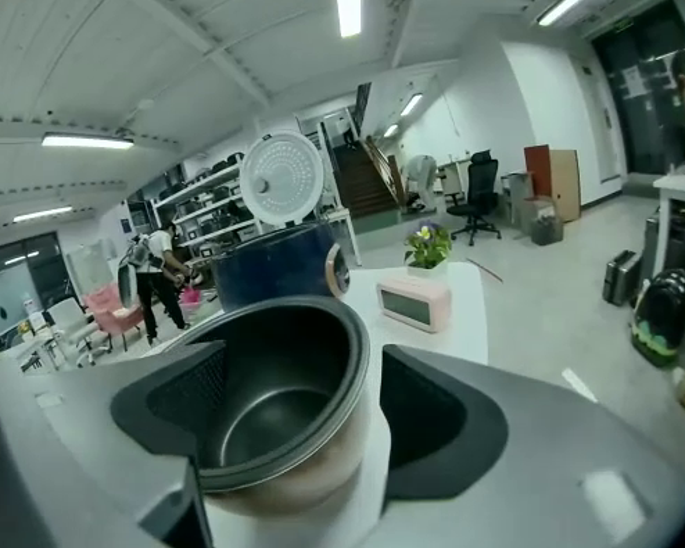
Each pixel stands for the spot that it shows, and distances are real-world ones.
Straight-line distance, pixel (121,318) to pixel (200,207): 213 centimeters.
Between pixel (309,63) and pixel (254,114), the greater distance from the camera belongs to pixel (254,114).
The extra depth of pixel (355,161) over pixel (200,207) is 249 centimeters.
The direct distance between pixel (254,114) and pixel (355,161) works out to 341 centimeters.
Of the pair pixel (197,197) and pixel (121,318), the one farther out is pixel (197,197).
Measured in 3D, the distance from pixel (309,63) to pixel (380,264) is 290 centimeters.
